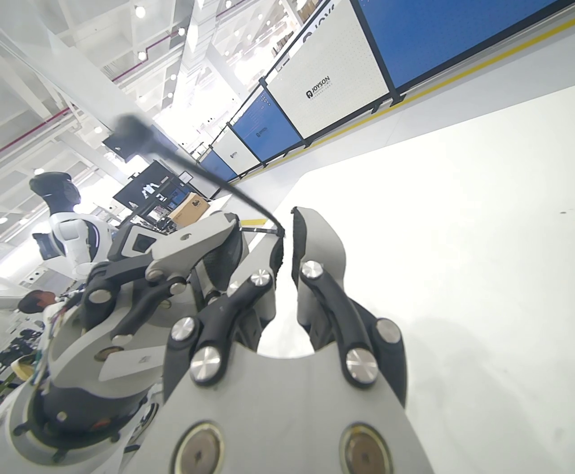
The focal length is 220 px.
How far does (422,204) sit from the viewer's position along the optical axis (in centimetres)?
30.2

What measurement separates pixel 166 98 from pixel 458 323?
859.6 cm

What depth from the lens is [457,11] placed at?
57.23 inches

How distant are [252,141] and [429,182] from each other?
357.4cm

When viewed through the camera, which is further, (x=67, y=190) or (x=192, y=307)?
(x=67, y=190)

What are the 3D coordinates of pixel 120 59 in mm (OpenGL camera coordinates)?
(-4659, 4520, -5426)

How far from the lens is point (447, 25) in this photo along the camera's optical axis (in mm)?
1529

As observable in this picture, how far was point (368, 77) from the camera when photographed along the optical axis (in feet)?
6.647

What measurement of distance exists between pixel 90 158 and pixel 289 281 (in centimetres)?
841.8

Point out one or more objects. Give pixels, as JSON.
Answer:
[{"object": "zip tie", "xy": [201, 173]}]

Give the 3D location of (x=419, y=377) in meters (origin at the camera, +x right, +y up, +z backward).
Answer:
(0.115, -0.137, -0.181)

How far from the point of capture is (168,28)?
502.3 centimetres

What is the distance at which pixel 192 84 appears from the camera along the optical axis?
6407 mm

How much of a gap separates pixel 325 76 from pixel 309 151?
827mm

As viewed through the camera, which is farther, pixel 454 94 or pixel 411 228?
pixel 454 94

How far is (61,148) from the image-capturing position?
585.0 centimetres

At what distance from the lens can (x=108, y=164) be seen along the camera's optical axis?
19.684ft

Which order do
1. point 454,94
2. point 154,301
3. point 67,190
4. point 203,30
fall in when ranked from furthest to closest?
point 203,30 > point 454,94 > point 67,190 > point 154,301
